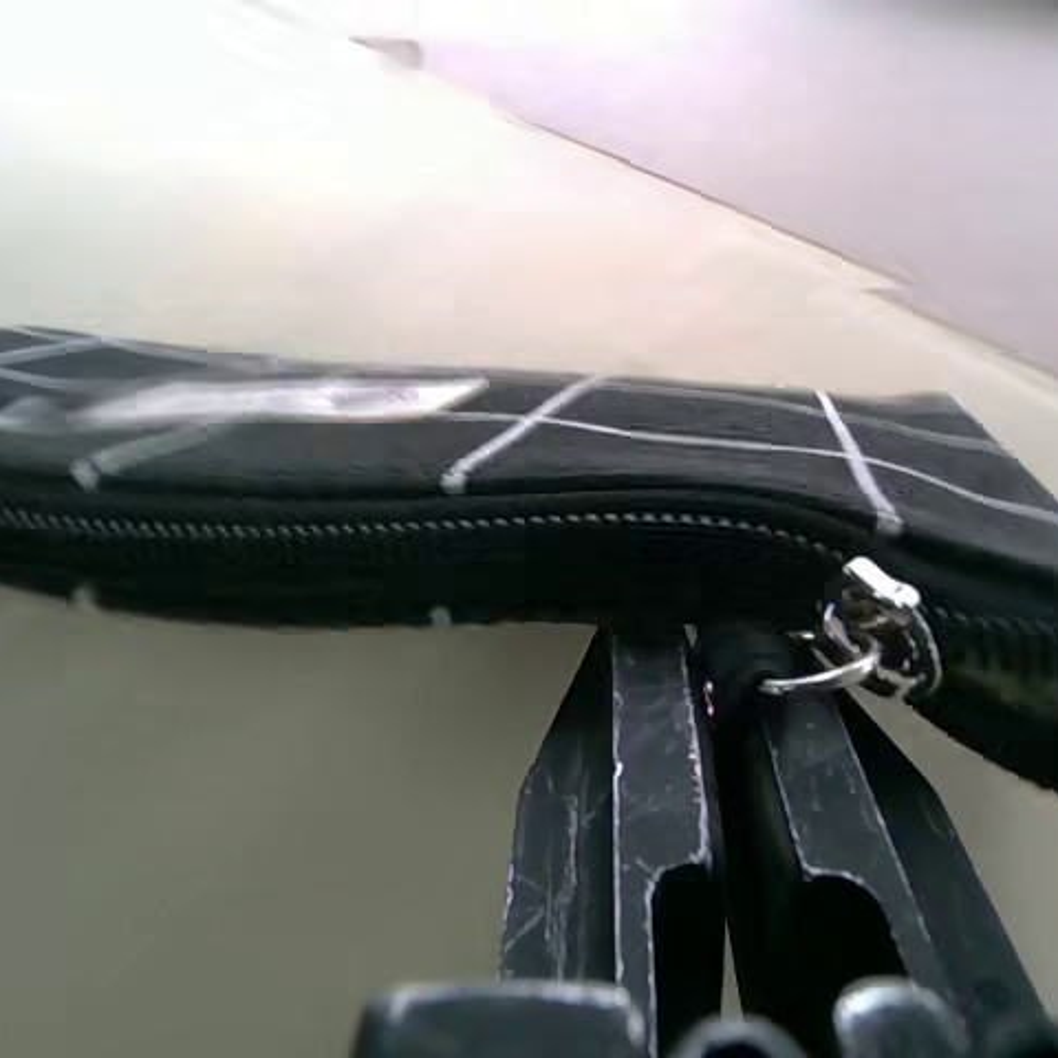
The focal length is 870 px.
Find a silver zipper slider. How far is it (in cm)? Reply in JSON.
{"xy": [873, 624], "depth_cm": 7.4}
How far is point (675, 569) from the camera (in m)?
0.08
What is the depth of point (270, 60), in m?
0.28
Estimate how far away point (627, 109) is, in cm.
24.9
